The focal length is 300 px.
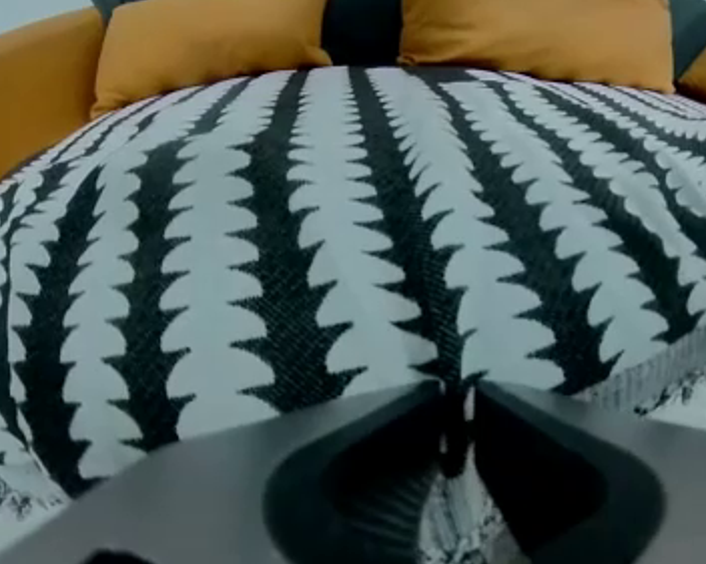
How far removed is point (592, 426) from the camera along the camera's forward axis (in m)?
0.057

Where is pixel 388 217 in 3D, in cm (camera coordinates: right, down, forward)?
(1.5, -2.9, 13.6)

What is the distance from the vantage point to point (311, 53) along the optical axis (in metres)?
0.338

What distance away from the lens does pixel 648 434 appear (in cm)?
4.7

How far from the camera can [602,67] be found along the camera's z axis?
0.268 meters

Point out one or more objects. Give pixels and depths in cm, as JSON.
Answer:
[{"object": "black-and-white blanket", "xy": [370, 243], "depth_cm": 13.3}]

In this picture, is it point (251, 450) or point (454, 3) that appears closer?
point (251, 450)

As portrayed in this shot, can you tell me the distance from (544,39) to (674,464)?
0.476 m

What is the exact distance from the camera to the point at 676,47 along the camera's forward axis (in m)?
0.299

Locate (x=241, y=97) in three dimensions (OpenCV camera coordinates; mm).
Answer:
(-112, -161, 257)

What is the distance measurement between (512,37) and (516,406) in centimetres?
44.4

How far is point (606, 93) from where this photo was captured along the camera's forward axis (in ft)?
0.804

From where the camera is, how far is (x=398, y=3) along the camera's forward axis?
14.15 inches

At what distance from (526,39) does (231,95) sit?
0.371 m

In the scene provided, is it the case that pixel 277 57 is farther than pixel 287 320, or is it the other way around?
pixel 277 57

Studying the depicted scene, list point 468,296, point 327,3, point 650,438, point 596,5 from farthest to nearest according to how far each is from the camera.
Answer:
point 327,3
point 596,5
point 468,296
point 650,438

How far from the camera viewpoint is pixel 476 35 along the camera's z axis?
296 millimetres

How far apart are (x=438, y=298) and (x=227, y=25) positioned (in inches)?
16.90
